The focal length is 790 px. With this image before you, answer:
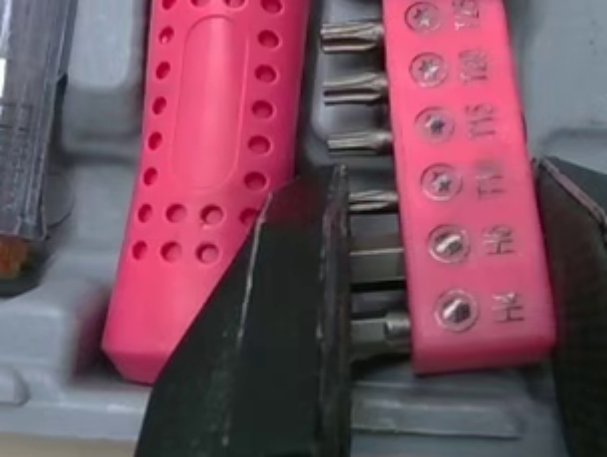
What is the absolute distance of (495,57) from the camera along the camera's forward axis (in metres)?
0.096

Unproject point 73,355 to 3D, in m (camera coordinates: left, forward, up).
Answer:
(0.028, 0.103, -0.015)

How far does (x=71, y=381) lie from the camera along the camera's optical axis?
103 mm

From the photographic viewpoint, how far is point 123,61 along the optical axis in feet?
0.366

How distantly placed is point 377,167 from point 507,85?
0.82 inches

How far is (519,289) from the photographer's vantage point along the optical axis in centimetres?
8.8

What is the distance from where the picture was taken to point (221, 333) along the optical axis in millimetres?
68

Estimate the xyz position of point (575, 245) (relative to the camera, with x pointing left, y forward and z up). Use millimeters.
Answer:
(-28, 79, -2)

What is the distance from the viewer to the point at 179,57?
103 millimetres

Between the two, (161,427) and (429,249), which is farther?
(429,249)

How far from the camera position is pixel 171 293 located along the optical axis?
0.329ft

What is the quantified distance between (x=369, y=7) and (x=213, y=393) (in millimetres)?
62

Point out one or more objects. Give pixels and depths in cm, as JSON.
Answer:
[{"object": "flat pink plastic bit holder", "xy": [469, 185], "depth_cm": 9.4}, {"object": "dimpled pink hammer handle", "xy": [229, 61], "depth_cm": 10.0}]

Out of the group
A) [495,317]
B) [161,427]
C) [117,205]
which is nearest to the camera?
[161,427]

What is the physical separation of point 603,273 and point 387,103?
40 millimetres

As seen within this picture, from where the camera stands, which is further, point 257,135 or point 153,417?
point 257,135

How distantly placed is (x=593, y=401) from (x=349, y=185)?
4.5 cm

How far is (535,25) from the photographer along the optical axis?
0.107 metres
